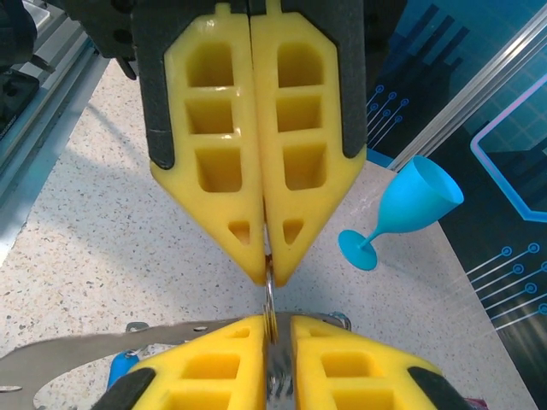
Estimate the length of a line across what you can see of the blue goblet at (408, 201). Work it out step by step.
Physical size ≈ 18.2 cm
Edge pixels: (341, 251), (446, 173)
Apparent size = √((446 − 341)² + (251 − 173)²) = 131 px
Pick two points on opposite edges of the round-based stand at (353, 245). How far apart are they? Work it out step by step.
Physical size ≈ 7.4 cm
Edge pixels: (341, 232), (374, 268)
Apparent size = √((374 − 341)² + (268 − 232)²) = 49 px
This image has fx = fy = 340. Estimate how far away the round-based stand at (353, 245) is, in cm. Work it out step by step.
Distance from the camera = focal length × physical size ÷ apparent size = 340 × 7.4 ÷ 49 = 51.3 cm
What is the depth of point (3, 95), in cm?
37.0
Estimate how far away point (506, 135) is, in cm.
65.8
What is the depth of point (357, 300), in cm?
45.7
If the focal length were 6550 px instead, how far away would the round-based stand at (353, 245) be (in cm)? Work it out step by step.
Distance from the camera = focal length × physical size ÷ apparent size = 6550 × 7.4 ÷ 49 = 989.2 cm
